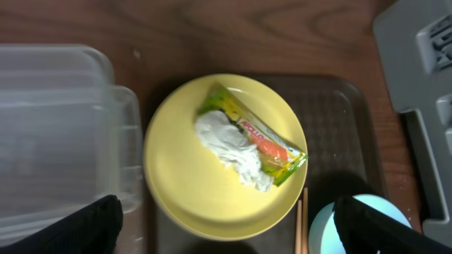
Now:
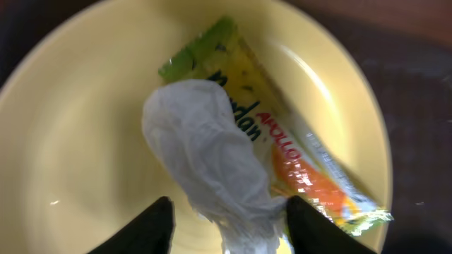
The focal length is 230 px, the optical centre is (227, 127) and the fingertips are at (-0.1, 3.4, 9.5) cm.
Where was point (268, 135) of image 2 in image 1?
[247, 130]
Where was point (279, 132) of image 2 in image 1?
[252, 128]
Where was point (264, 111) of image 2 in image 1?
[243, 120]
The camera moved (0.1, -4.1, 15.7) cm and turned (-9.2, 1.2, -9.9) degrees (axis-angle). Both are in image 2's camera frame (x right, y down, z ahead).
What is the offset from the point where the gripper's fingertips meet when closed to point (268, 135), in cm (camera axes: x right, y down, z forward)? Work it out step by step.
Same point in image 1: (247, 130)
Lens distortion: small
Without the rotation = (247, 130) rotated by (9.2, -1.2, 9.9) degrees = (245, 96)
Shift in y = 96 - 135 = -39 px
Pixels from centre = 96 - 127 = -31 px
Depth = (focal length · move down - pixels from centre · move ahead) / shift = (230 · (-4.1) - (-31) · 15.7) / (-39) = (-943 - (-486.7)) / (-39) = -456.3 / (-39) = 11.7 cm
Right of the camera = (x - centre x) · depth / focal length = (268 - 227) · 11.7 / 230 = 2.1 cm
Down from the camera = (y - centre y) · depth / focal length = (135 - 127) · 11.7 / 230 = 0.4 cm
From the fingertips = (right, down, depth) - fingertips = (2.1, 0.4, 11.7) - (-0.1, 3.4, 9.5) = (2.2, -3.0, 2.2) cm
Is that point where the fingertips would close? no
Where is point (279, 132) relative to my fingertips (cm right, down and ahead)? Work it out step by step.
Same point in image 1: (252, 128)
Lens distortion: small
Without the rotation = (252, 128) rotated by (9.2, -1.2, 9.9) degrees = (250, 95)
Shift in y = 95 - 132 = -37 px
Pixels from centre = 95 - 127 = -32 px
Depth = (focal length · move down - pixels from centre · move ahead) / shift = (230 · (-4.1) - (-32) · 15.7) / (-37) = (-943 - (-502.4)) / (-37) = -440.6 / (-37) = 11.9 cm
Right of the camera = (x - centre x) · depth / focal length = (279 - 227) · 11.9 / 230 = 2.7 cm
Down from the camera = (y - centre y) · depth / focal length = (132 - 127) · 11.9 / 230 = 0.3 cm
From the fingertips = (right, down, depth) - fingertips = (2.7, 0.3, 11.9) - (-0.1, 3.4, 9.5) = (2.8, -3.1, 2.4) cm
Is that point where the fingertips would close? no
